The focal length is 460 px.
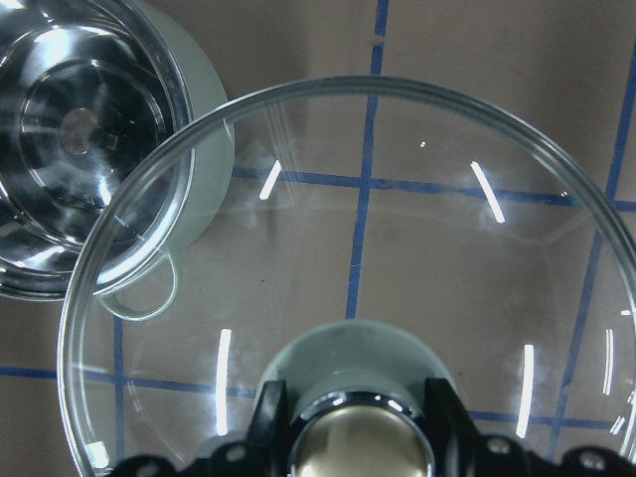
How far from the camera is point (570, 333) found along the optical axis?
470 millimetres

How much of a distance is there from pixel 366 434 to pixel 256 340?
37.2cm

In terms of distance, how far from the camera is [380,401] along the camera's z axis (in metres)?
0.127

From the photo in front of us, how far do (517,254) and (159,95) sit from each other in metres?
0.366

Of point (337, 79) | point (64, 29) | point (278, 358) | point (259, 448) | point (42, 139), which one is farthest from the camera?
point (42, 139)

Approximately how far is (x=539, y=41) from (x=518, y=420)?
1.259ft

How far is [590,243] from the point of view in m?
0.451

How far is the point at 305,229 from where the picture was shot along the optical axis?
1.501 ft

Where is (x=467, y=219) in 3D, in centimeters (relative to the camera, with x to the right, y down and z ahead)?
(14.1, -1.6, 45.0)

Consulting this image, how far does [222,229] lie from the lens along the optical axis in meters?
0.460

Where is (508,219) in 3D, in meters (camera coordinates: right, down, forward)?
(0.180, -0.016, 0.448)

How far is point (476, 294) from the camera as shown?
1.525 ft

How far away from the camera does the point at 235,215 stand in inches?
17.99

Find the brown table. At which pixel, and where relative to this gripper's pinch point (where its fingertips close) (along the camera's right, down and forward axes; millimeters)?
(497,41), offset (147, -237, 257)

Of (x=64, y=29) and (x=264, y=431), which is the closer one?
(x=264, y=431)

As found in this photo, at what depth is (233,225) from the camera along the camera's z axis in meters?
0.459

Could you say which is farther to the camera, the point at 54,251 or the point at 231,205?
the point at 231,205

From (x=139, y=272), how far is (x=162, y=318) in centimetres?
15.1
